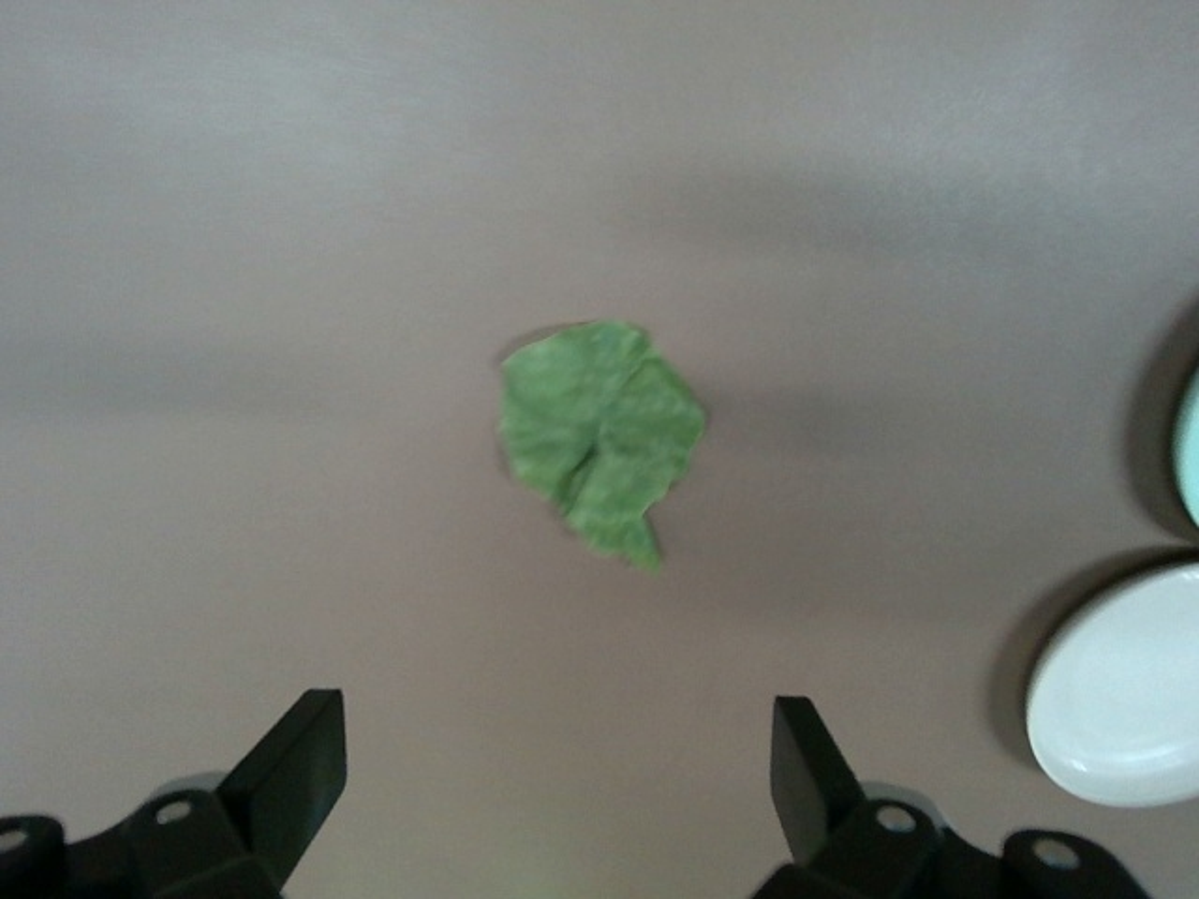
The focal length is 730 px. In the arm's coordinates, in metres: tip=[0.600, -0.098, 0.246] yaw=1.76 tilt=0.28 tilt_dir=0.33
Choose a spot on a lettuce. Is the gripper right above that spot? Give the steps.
Lettuce: at (600, 437)
Where the gripper would land: (565, 406)
Offset right in the picture ≈ 0.018 m
Offset up in the picture ≈ -0.019 m
Picture right, in the arm's axes = (cos(yaw), sin(yaw)) = (cos(1.76), sin(1.76)) = (-0.188, 0.982)
Picture up, in the arm's axes = (-sin(yaw), cos(yaw)) = (-0.982, -0.188)
Move = offset right × picture right + offset up × picture up = 0.018 × (-0.188, 0.982) + (-0.019) × (-0.982, -0.188) = (0.015, 0.021) m
Goal = tip + move = (0.600, -0.098) + (0.015, 0.021) = (0.615, -0.077) m
Distance to move = √(0.015² + 0.021²) = 0.026 m
Lined up (within 0.02 m)? 0.026 ≥ 0.02, so no
